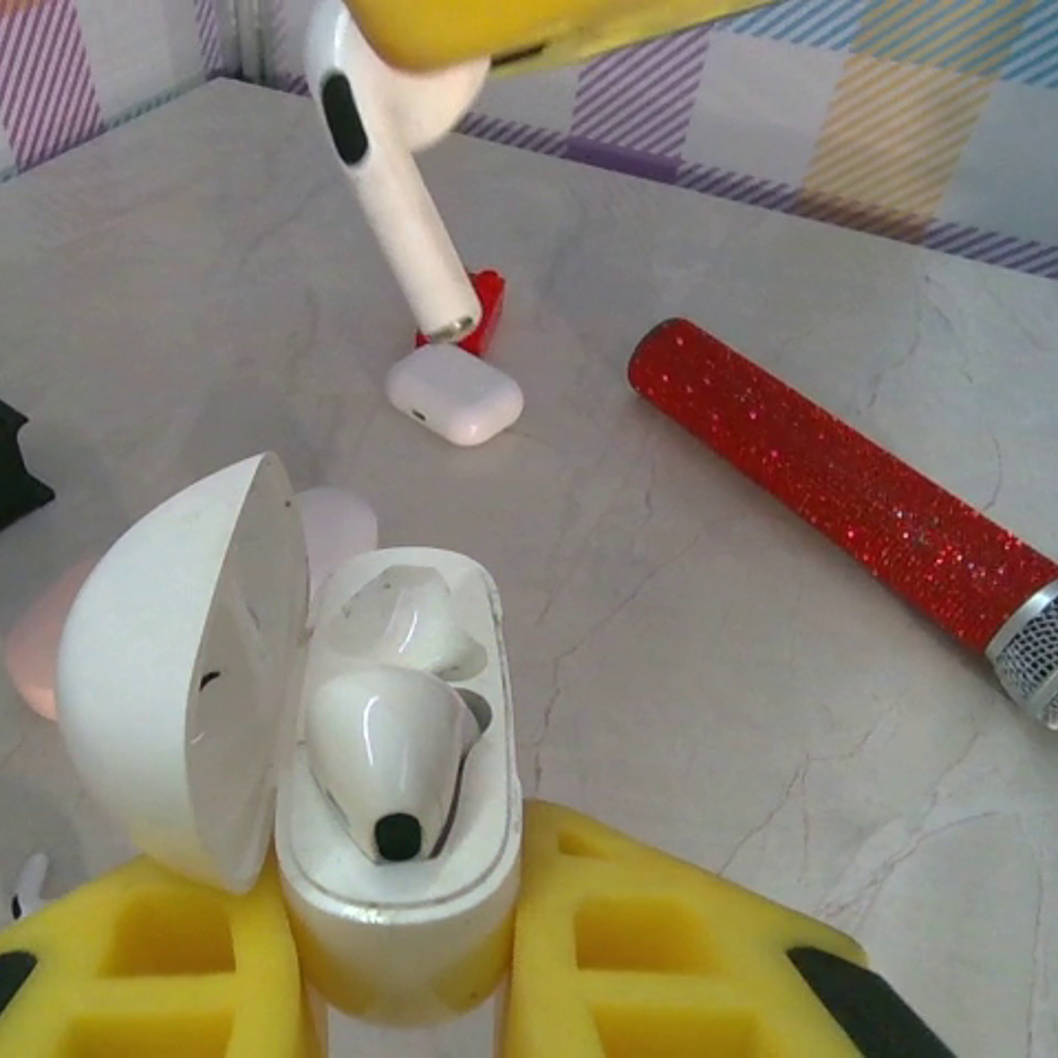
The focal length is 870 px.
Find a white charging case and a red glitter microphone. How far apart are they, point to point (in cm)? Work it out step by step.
White charging case: at (400, 873), depth ≈ 6.3 cm
Red glitter microphone: at (856, 497), depth ≈ 32.3 cm
Difference in the image plane ≈ 17.5 cm
Depth difference = 32.3 - 6.3 = 26.0 cm
Total distance = √(difference in the image plane² + depth difference²) = √(17.5² + 26.0²) = 31.3 cm
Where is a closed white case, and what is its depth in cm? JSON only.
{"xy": [457, 397], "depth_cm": 37.8}
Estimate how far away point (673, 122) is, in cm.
62.9
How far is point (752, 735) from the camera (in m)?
0.286
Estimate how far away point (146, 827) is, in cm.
6.1
